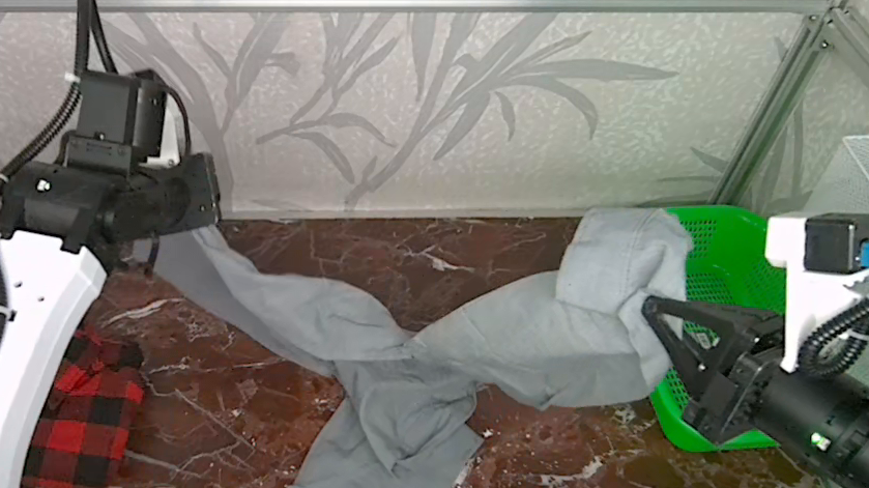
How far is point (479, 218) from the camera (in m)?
1.254
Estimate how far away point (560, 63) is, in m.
1.083
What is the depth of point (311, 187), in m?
1.251
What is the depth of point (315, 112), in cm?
114.8
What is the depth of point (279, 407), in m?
1.034
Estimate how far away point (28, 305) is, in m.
0.489
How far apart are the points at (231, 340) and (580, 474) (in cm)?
50.2
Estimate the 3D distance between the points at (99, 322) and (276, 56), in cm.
46.0
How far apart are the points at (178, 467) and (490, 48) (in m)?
0.706
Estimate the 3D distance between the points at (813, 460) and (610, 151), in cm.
84.8
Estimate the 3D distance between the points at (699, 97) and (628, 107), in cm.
10.0
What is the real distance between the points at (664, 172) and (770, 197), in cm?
15.6
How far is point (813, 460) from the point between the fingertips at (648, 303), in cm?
14.5
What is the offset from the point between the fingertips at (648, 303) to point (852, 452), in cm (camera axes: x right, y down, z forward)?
6.2, 8.1, -12.2
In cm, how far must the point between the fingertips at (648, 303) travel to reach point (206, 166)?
38.4
